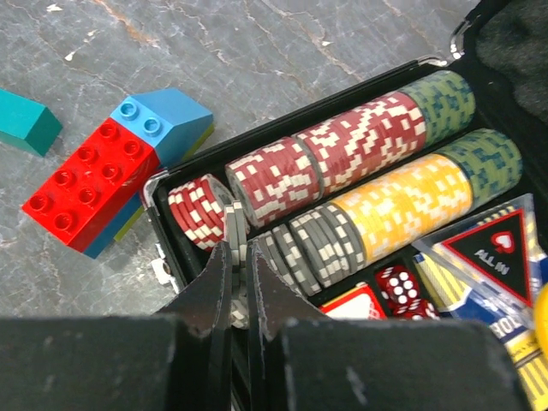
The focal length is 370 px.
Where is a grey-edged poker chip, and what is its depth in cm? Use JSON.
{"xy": [306, 278], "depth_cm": 17.6}
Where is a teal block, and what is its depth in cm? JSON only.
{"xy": [8, 117], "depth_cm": 21.8}
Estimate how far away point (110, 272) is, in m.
0.216
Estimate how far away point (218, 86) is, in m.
0.260
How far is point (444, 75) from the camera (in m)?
0.214
